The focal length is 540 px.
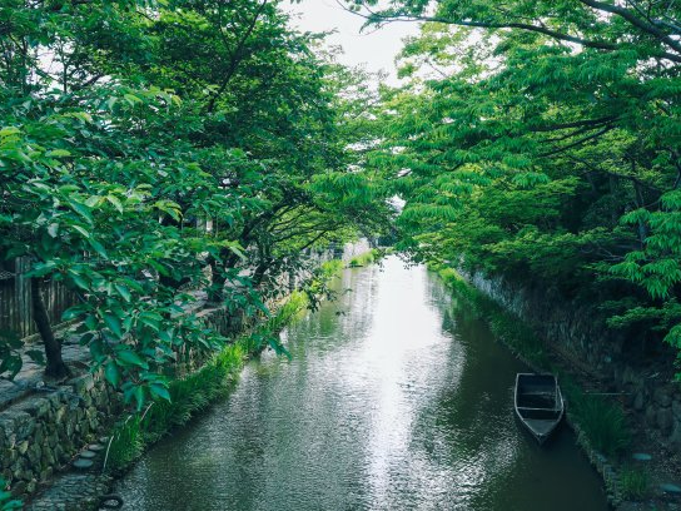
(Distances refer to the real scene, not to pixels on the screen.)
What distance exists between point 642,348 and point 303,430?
28.3ft

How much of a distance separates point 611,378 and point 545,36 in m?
9.09

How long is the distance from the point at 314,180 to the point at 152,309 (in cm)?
483

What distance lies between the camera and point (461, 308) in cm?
3005

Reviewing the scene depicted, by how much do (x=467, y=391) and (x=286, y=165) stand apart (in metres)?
8.46

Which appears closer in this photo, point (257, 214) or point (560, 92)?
point (560, 92)

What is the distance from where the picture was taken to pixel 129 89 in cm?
585

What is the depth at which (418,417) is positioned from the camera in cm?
1345

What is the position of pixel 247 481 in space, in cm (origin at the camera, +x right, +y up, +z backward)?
(-169, -411, -983)

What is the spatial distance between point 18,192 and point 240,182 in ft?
16.1

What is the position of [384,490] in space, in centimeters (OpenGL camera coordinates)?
(81, -424, -970)

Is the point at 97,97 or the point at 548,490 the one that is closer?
the point at 97,97

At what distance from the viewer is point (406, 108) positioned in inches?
550

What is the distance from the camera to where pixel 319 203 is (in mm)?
12368

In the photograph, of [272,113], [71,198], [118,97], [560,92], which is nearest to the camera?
[71,198]

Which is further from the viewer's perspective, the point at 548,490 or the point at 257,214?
the point at 257,214

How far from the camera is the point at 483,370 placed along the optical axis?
17850 mm

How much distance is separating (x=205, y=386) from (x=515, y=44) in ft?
35.6

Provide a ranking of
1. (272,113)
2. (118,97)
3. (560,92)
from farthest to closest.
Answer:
(272,113)
(560,92)
(118,97)

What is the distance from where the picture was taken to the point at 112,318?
374 centimetres

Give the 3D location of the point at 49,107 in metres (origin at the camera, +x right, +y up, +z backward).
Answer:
(-3.34, 1.71, -6.27)

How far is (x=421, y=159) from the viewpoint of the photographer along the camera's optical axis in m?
8.98

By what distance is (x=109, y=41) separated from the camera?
351 inches
